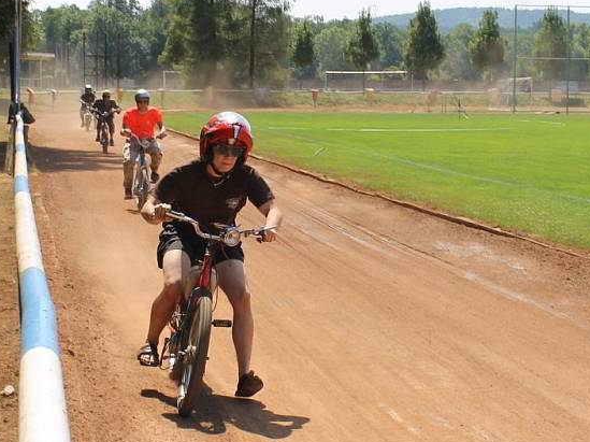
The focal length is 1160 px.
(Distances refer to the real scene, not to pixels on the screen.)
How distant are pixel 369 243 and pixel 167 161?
13766 mm

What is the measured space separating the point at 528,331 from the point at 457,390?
7.73ft

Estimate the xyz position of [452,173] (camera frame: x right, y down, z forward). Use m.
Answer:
(3.56, -1.07, 26.22)

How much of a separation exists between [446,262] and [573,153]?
70.5ft

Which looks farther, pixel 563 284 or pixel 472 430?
pixel 563 284

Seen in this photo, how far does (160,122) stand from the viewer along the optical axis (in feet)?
66.0

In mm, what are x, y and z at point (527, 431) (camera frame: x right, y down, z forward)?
(1418, 1287, 7148)

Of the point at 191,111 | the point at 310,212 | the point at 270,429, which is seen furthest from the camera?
the point at 191,111

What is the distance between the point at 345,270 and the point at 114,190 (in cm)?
980

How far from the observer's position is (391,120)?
60.1 metres

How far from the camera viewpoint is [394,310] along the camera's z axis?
36.1ft

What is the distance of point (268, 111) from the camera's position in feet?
259

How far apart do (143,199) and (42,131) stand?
92.4 ft

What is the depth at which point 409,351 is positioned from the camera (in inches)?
365

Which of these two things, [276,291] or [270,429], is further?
[276,291]

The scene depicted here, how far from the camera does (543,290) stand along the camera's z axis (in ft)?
40.3

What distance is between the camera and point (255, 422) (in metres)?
7.22

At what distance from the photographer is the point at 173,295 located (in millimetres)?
7696

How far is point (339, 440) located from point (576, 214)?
12385 millimetres

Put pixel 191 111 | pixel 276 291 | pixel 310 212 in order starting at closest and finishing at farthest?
pixel 276 291 < pixel 310 212 < pixel 191 111

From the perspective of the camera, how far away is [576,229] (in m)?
16.5

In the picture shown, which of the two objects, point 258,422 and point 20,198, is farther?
point 20,198

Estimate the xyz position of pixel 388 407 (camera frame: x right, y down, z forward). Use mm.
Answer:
(610, 1214, 7623)
